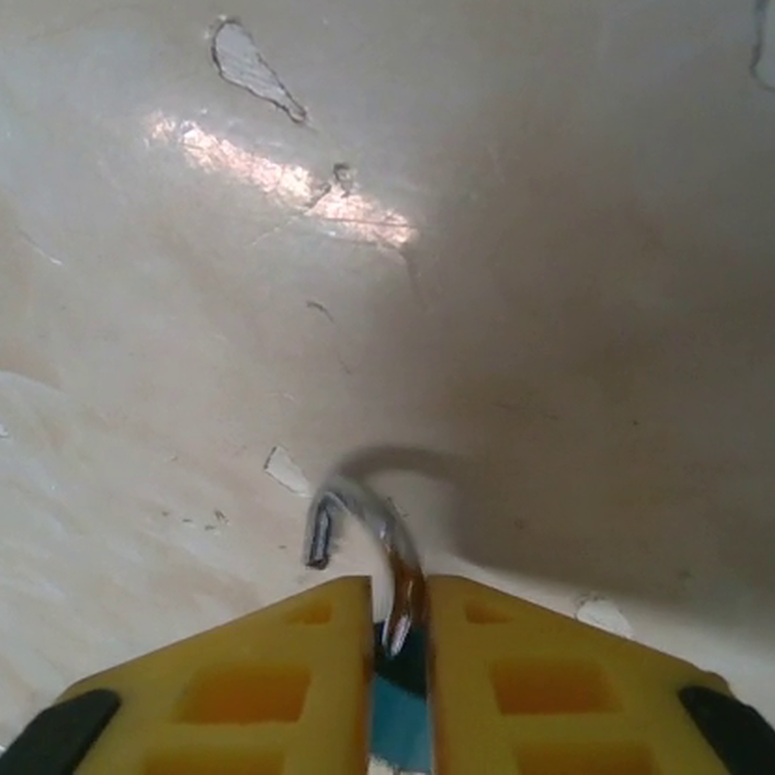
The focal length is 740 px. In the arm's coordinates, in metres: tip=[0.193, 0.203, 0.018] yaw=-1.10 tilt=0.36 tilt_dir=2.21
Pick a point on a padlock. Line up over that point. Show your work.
Padlock: pixel (401, 721)
Spot straight below the gripper: (411, 587)
Gap right in the picture: about 0.002 m
Gap up in the picture: about -0.013 m
Picture right, in the arm's axes = (cos(yaw), sin(yaw)) = (cos(-1.10), sin(-1.10)) = (0.454, -0.891)
Picture up, in the arm's axes = (-sin(yaw), cos(yaw)) = (0.891, 0.454)
Move = gap right * picture right + gap up * picture up = 0.002 * (0.454, -0.891) + (-0.013) * (0.891, 0.454) = (-0.011, -0.008) m
Target = tip + move = (0.193, 0.203) + (-0.011, -0.008) = (0.182, 0.195) m
Distance to move = sqrt((-0.011)^2 + (-0.008)^2) = 0.014 m
Lined up before moving (within 0.02 m)? 0.014 < 0.02, so yes
